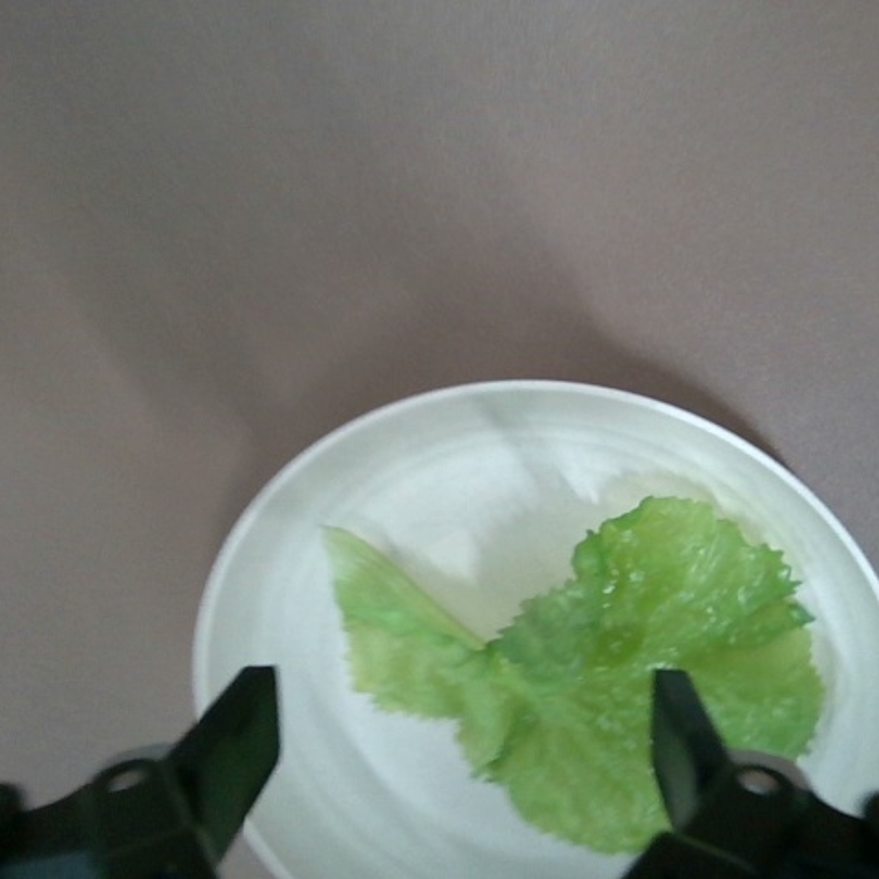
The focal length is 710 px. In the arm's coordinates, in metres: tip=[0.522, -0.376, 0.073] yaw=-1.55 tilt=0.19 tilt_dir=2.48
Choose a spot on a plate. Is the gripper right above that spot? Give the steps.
Plate: pixel (378, 495)
Going straight down, the gripper lands at: (504, 582)
Error right in the picture ≈ -0.040 m
Error up in the picture ≈ 0.031 m
Picture right, in the arm's axes = (cos(yaw), sin(yaw)) = (cos(-1.55), sin(-1.55)) = (0.021, -1.000)
Picture up, in the arm's axes = (-sin(yaw), cos(yaw)) = (1.000, 0.021)
Move = error right × picture right + error up × picture up = -0.040 × (0.021, -1.000) + 0.031 × (1.000, 0.021) = (0.030, 0.041) m
Goal = tip + move = (0.522, -0.376) + (0.030, 0.041) = (0.552, -0.335) m
Distance to move = √(0.030² + 0.041²) = 0.051 m
Lined up (within 0.02 m)? 0.051 ≥ 0.02, so no
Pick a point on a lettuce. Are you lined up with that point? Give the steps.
Lettuce: pixel (612, 641)
Going straight down, the gripper lands at: (504, 582)
Error right in the picture ≈ 0.035 m
Error up in the picture ≈ -0.014 m
Picture right, in the arm's axes = (cos(yaw), sin(yaw)) = (cos(-1.55), sin(-1.55)) = (0.021, -1.000)
Picture up, in the arm's axes = (-sin(yaw), cos(yaw)) = (1.000, 0.021)
Move = error right × picture right + error up × picture up = 0.035 × (0.021, -1.000) + (-0.014) × (1.000, 0.021) = (-0.013, -0.035) m
Goal = tip + move = (0.522, -0.376) + (-0.013, -0.035) = (0.509, -0.411) m
Distance to move = √((-0.013)² + (-0.035)²) = 0.037 m
Lined up (within 0.02 m)? 0.037 ≥ 0.02, so no
